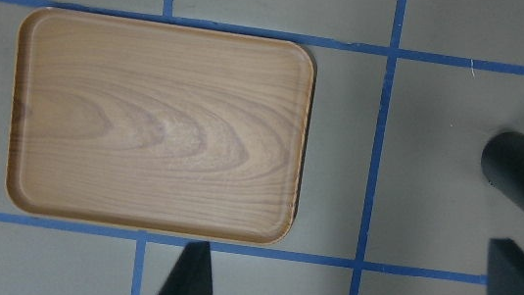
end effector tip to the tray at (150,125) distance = 37.8cm.
